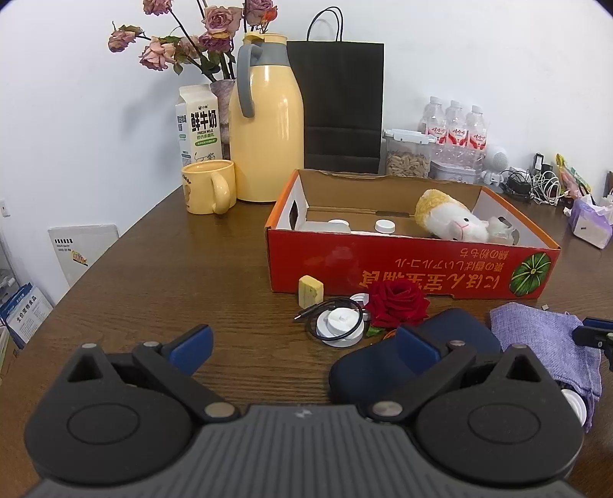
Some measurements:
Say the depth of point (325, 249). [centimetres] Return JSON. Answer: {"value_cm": 25.2}
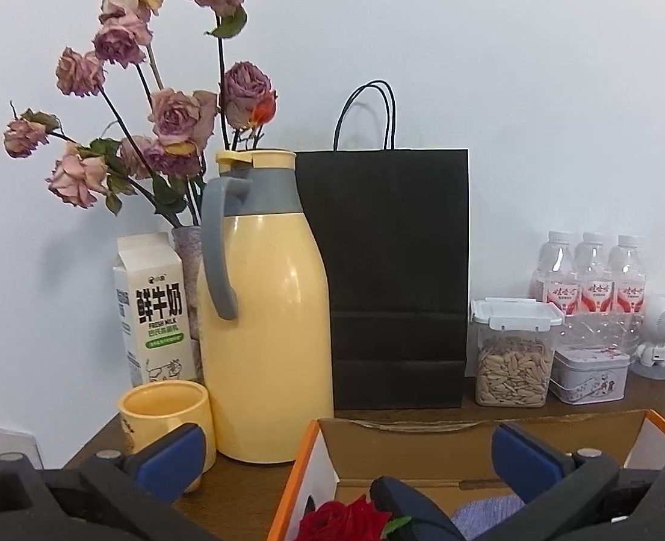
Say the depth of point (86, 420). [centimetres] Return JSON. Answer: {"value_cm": 73.0}
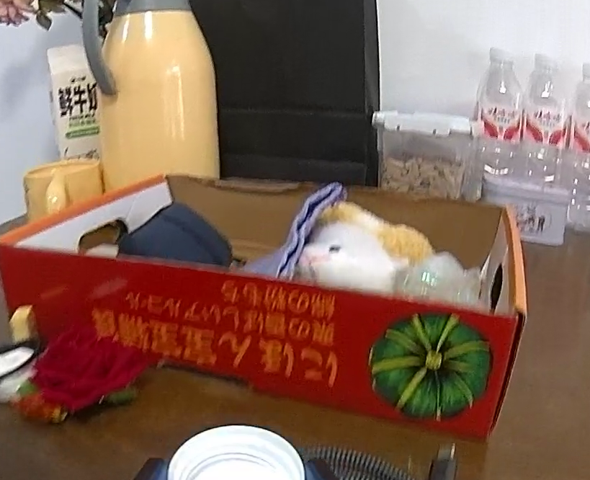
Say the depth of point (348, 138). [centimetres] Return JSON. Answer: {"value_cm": 64.6}
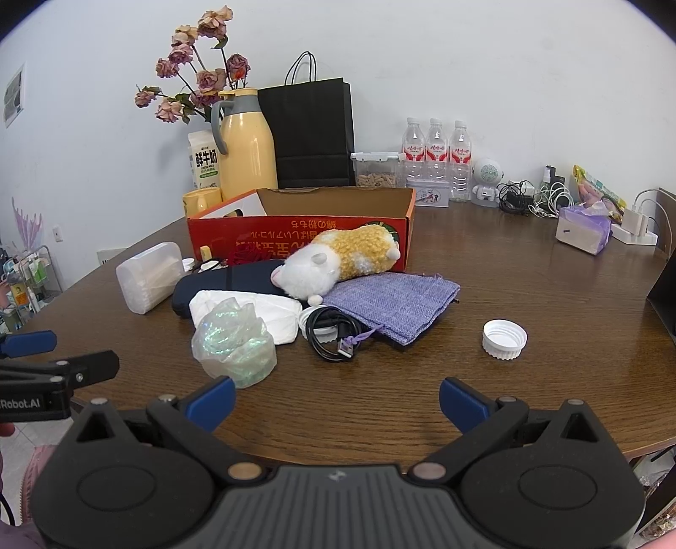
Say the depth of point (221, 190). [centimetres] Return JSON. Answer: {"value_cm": 68.1}
